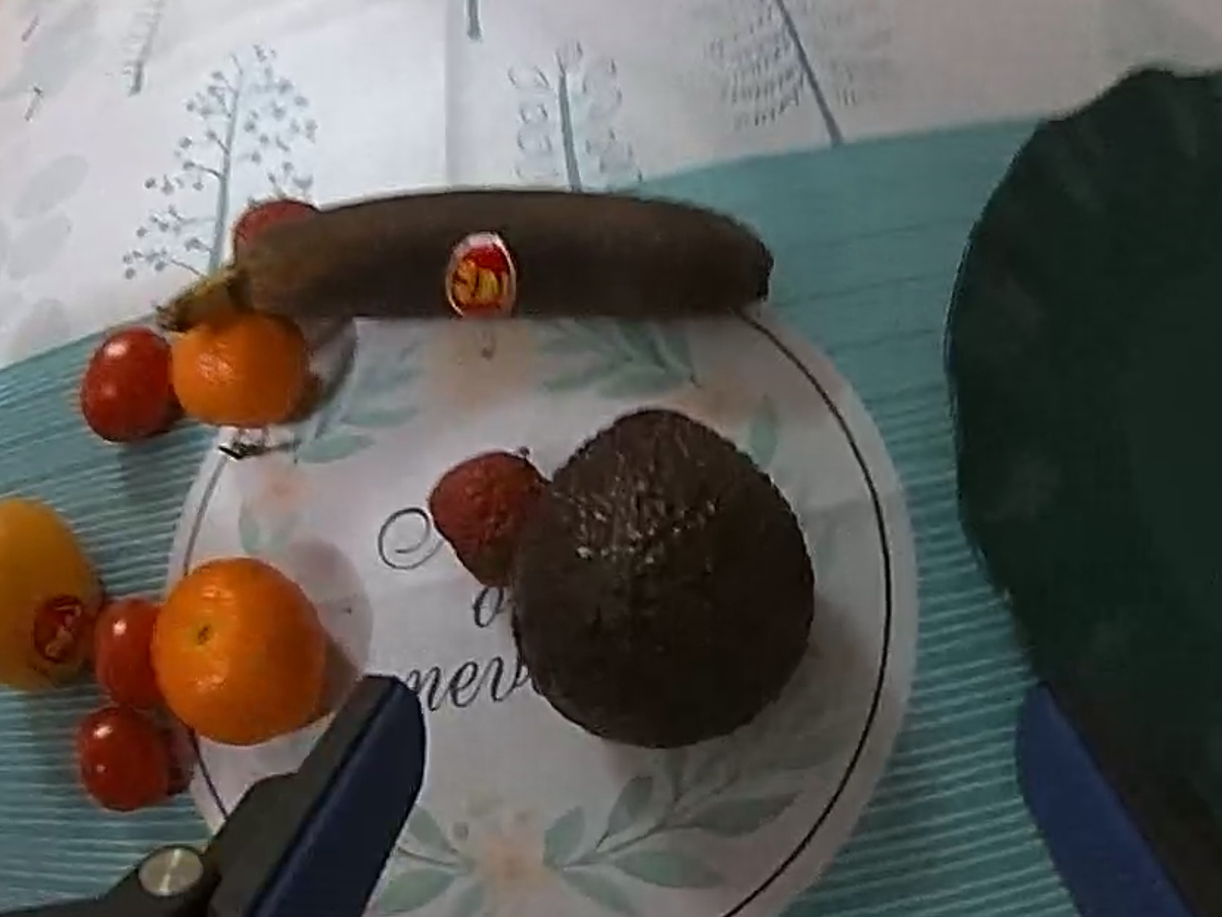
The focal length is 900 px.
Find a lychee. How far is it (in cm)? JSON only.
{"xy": [481, 507], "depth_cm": 19.3}
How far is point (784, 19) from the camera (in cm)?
28.5
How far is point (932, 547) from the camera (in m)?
0.209
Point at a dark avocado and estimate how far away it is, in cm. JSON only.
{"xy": [664, 580], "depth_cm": 16.1}
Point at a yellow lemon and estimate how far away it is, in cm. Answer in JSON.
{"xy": [18, 591], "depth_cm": 18.4}
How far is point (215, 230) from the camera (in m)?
0.273
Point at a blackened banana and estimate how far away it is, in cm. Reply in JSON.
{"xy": [509, 272], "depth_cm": 22.1}
